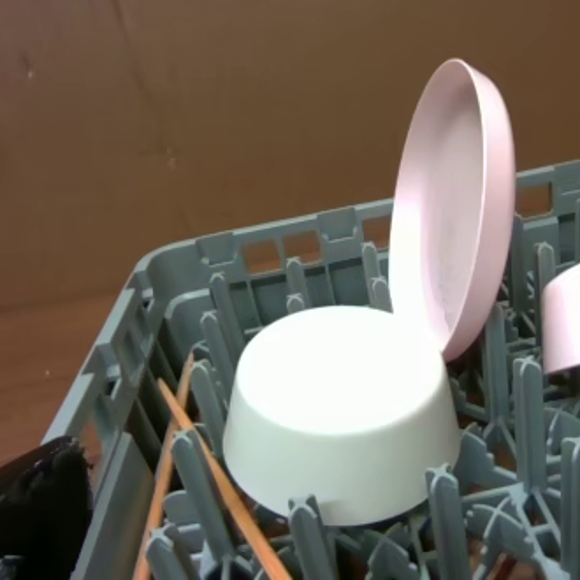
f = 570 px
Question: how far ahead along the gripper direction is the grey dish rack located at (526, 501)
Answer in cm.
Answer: roughly 13.5 centimeters

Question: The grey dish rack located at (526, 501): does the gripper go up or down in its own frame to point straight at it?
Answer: down

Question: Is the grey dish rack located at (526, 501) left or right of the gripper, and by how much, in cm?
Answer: right by 8.2 centimeters

